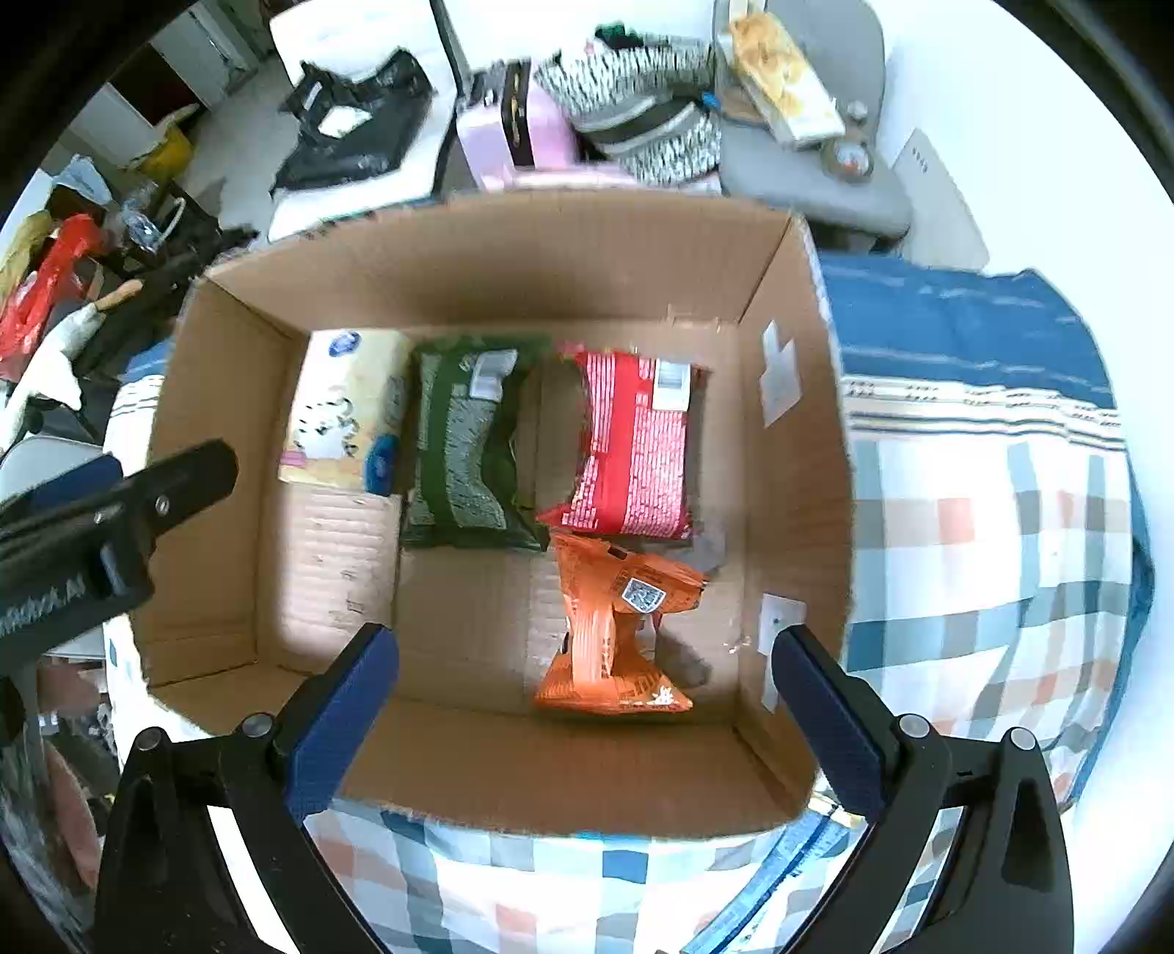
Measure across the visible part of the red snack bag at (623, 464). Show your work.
Physical size ≈ 9.3 cm
Edges: (613, 534), (639, 357)
Size in the image = sqrt((639 - 613)^2 + (534 - 357)^2) = 179 px
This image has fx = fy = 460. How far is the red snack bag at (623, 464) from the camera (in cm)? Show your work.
Distance = focal length * physical size / size in the image = 460 * 9.3 / 179 = 23.9 cm
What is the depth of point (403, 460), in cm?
26.0
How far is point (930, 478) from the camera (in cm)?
23.2
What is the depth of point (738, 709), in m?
0.225
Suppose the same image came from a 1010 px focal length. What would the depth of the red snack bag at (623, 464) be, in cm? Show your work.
Distance = focal length * physical size / size in the image = 1010 * 9.3 / 179 = 52.5 cm
